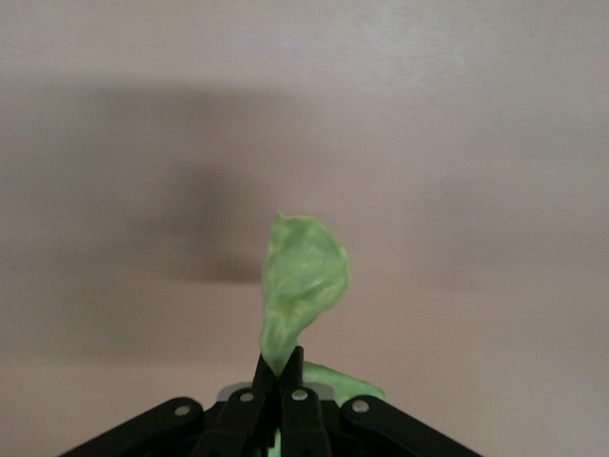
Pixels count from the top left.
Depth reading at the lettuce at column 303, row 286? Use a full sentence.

In camera coordinates, the lettuce at column 303, row 286 has a depth of 14.2 cm.

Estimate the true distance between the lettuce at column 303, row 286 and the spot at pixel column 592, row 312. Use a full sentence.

Between the lettuce at column 303, row 286 and the spot at pixel column 592, row 312, the distance is 37.2 cm.

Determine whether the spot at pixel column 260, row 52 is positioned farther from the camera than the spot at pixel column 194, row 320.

No.

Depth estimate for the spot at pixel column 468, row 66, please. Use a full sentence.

The camera is separated from the spot at pixel column 468, row 66 by 27.6 cm.

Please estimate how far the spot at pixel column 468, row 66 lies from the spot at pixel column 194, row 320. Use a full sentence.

distance from the spot at pixel column 468, row 66 to the spot at pixel column 194, row 320 is roughly 32.4 cm

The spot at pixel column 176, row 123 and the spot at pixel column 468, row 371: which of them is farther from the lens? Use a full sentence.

Depth comparison of the spot at pixel column 176, row 123 and the spot at pixel column 468, row 371: the farther is the spot at pixel column 468, row 371.

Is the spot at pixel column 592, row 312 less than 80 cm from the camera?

Yes.

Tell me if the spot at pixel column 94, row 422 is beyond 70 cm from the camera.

No.

